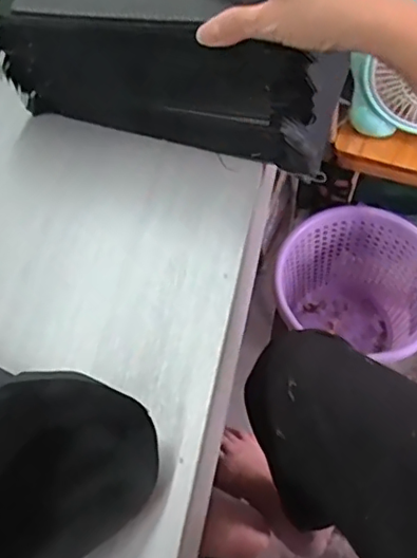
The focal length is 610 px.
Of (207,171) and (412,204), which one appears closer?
(207,171)

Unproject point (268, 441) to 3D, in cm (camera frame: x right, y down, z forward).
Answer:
(5.9, 15.8, 59.5)

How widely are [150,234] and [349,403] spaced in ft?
0.744

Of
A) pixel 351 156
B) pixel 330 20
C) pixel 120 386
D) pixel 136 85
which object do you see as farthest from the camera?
pixel 351 156

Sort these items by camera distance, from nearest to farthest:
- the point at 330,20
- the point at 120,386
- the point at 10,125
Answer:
the point at 330,20 → the point at 120,386 → the point at 10,125

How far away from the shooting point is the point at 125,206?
54.1cm

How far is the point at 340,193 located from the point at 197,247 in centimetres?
57.5

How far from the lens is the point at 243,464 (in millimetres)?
899

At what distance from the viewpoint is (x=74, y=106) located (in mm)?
562

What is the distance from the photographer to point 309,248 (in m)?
1.097

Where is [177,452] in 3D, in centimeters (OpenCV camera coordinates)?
(-2.2, 12.3, 43.4)

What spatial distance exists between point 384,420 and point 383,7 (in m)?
0.326

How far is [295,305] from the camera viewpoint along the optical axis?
49.33 inches

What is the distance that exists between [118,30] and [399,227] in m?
0.696

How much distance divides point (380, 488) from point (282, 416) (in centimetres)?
10.4

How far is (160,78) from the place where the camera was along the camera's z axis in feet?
1.641

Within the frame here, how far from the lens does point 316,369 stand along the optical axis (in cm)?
55.3

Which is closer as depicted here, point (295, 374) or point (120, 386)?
point (120, 386)

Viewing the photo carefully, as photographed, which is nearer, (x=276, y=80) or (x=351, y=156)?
(x=276, y=80)

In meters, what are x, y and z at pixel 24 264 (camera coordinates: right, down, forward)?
(-0.156, -0.012, 0.518)

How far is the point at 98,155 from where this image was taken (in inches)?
22.35

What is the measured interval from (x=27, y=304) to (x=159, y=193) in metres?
0.149

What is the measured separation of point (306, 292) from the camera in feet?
4.100
